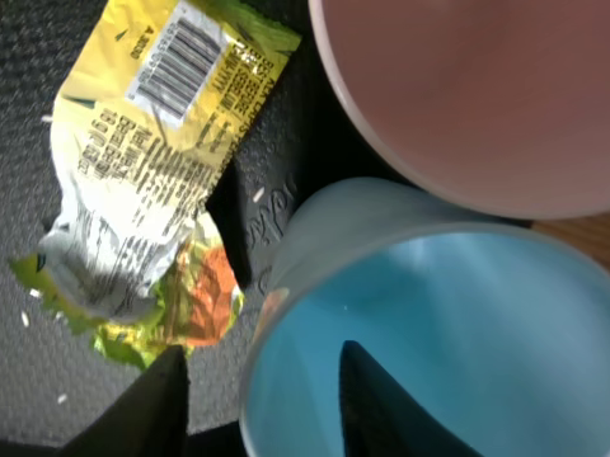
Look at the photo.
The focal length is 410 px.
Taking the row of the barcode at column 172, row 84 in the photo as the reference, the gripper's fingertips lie below it.
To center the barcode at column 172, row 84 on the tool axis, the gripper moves 26 mm left and 59 mm up.
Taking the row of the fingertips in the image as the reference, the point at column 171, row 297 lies above it.
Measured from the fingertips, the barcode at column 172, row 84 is 83 mm away.
